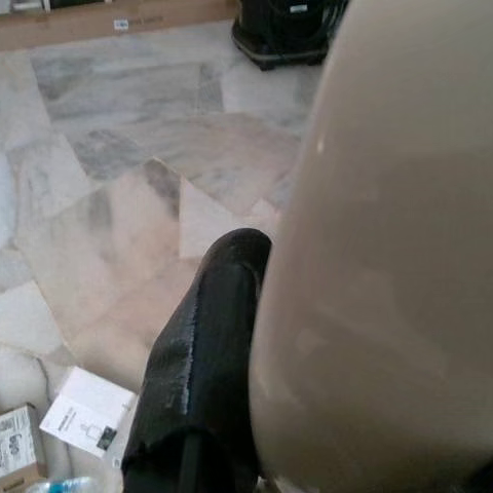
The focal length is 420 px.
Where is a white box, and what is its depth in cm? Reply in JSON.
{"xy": [91, 417], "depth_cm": 67.4}
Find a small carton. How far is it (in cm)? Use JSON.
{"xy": [8, 452], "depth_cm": 64.2}
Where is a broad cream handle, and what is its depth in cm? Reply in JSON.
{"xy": [420, 268], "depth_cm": 5.3}
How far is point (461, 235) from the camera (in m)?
0.051
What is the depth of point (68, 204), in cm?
99.3
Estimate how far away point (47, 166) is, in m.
1.068
